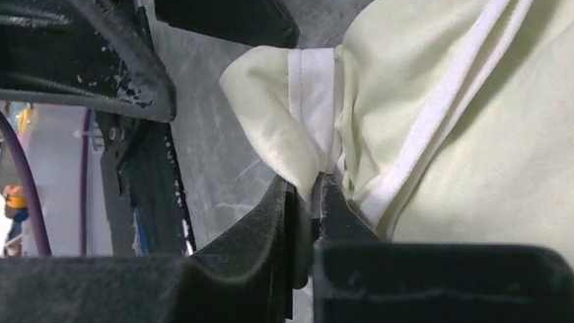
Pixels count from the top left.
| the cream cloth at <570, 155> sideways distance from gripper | Right by 5.9 cm. |
